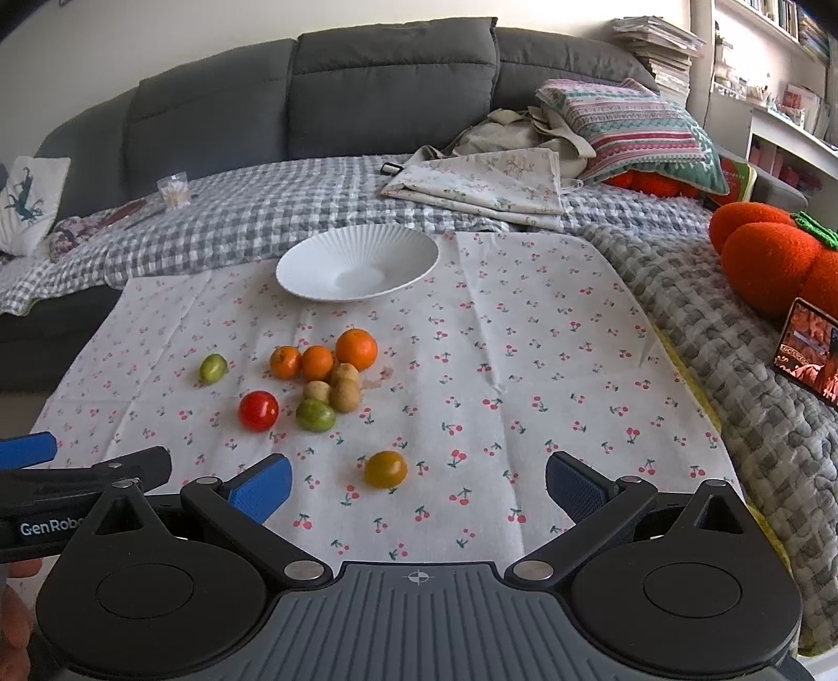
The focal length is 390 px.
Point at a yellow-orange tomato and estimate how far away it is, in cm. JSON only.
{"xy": [386, 470], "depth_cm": 27.8}
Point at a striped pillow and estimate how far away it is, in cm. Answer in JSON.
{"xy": [628, 130], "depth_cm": 59.6}
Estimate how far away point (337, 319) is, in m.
0.455
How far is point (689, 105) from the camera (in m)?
0.984
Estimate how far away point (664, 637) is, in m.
0.036
